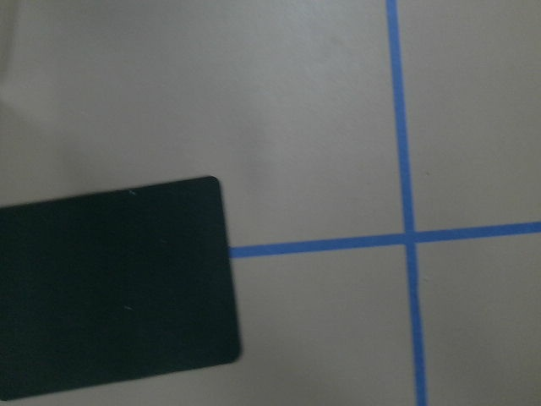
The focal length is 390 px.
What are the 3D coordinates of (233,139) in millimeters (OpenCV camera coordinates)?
(-30, -50, 318)

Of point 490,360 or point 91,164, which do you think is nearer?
point 91,164

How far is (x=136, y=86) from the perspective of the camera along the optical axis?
31.3 centimetres

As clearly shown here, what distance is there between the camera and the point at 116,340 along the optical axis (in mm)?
310

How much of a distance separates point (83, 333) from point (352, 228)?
0.23 meters

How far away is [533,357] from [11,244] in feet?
1.46

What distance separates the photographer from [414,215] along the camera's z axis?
0.33 meters

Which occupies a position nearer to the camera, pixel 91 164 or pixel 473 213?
pixel 91 164

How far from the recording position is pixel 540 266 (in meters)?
0.34

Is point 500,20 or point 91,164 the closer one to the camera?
point 91,164

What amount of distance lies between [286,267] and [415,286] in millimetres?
110

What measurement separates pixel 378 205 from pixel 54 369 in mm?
292

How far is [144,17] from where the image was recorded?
31.4 cm

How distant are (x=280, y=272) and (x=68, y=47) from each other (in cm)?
24.7

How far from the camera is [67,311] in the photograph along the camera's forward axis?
0.31m

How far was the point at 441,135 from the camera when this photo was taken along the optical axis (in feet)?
1.08

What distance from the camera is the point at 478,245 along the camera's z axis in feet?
1.09

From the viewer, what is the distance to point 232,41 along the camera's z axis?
31.9cm

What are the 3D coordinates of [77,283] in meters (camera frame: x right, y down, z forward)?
(-0.153, 0.065, 0.308)

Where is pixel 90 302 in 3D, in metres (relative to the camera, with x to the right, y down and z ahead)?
(-0.143, 0.080, 0.309)

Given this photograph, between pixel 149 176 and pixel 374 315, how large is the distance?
0.22m
